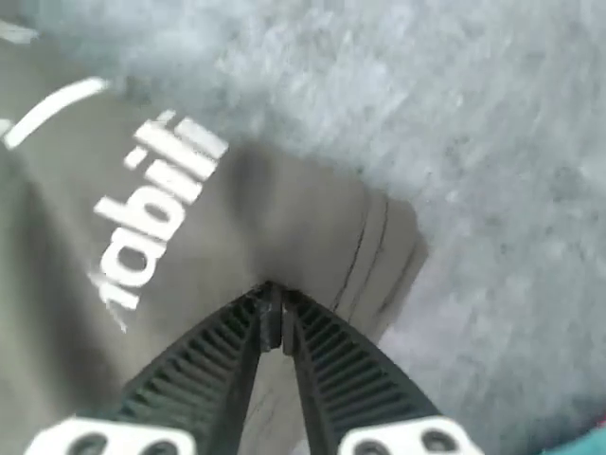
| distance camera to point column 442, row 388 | 16 cm. |
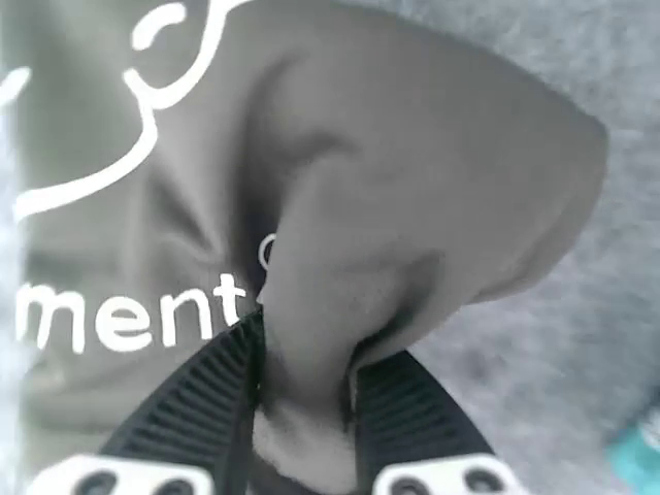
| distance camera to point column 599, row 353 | 16 cm. |
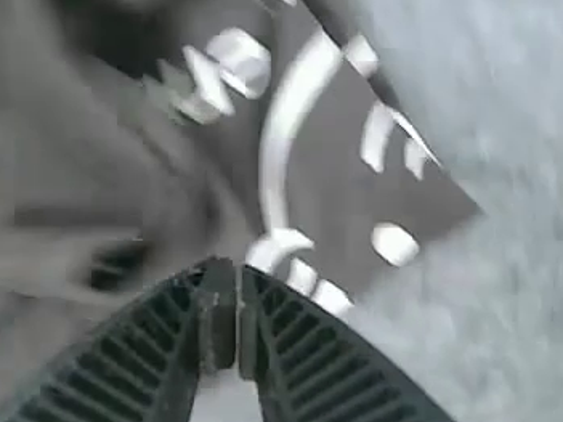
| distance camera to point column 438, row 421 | 9 cm. |
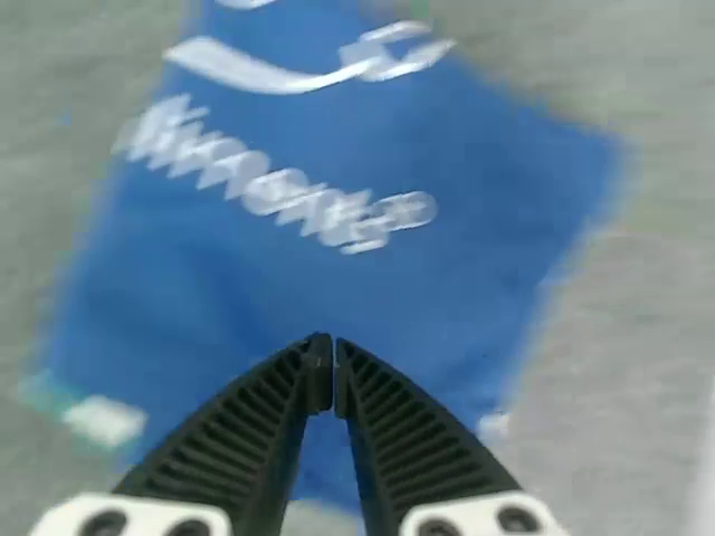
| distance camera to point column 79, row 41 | 19 cm. |
